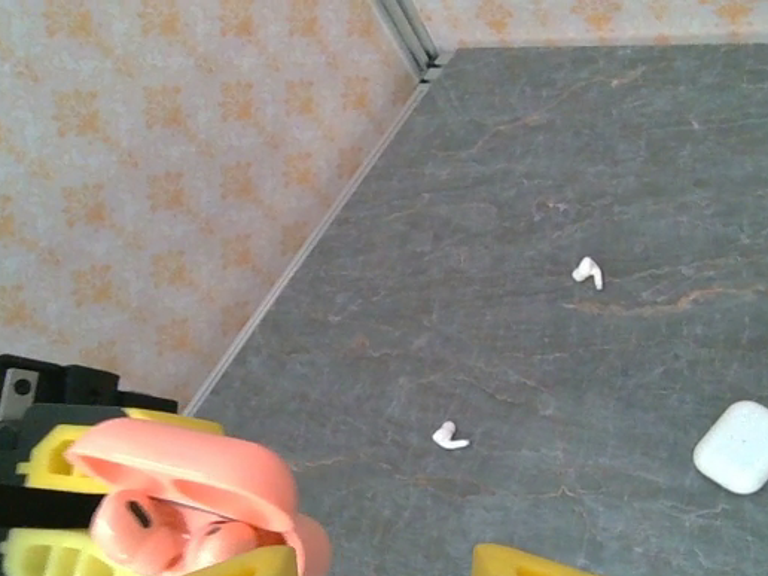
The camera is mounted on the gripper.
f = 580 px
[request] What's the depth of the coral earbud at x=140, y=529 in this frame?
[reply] Estimated at 14cm.
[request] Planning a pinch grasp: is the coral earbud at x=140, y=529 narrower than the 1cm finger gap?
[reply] No
